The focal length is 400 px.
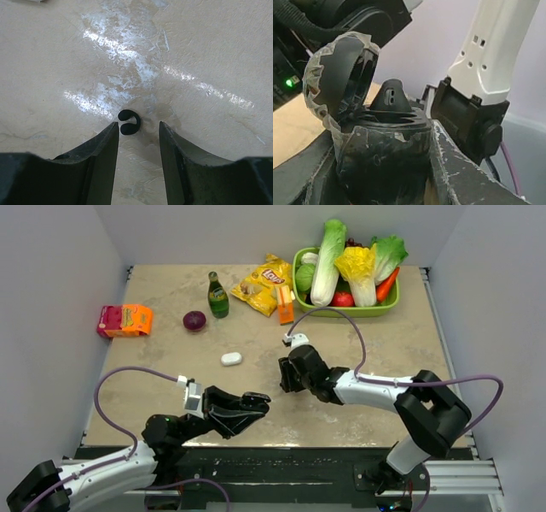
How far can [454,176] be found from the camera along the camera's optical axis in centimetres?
9.2

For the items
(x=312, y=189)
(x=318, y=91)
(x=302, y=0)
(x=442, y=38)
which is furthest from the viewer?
(x=442, y=38)

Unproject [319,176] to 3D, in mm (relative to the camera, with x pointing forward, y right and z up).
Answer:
(92, -20, -16)

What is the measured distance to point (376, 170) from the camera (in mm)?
106

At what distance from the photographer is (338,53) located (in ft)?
0.361

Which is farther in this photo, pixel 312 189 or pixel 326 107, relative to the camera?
pixel 326 107

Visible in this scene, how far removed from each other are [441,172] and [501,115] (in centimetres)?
40.0

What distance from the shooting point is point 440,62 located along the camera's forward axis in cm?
79.4

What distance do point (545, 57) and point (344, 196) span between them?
2.340 feet

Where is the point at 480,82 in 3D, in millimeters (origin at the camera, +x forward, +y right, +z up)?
(450, 79, 24)

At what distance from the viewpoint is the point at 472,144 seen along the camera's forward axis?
478 mm

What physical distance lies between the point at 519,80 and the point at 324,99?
0.726 meters

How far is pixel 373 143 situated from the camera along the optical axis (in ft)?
0.349

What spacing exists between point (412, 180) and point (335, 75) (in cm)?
3.5

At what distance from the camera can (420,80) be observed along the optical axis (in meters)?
0.816

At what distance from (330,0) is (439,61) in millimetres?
541

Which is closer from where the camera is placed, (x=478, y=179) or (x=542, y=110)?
(x=478, y=179)

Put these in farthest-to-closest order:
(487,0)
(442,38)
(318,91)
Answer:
(442,38)
(487,0)
(318,91)

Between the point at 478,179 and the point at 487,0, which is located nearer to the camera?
the point at 478,179

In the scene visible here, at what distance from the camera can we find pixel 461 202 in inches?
3.00

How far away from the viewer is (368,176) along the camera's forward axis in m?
0.106

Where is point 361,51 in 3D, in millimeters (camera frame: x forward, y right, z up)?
(118, -14, 15)

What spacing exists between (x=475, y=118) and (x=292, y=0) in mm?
254
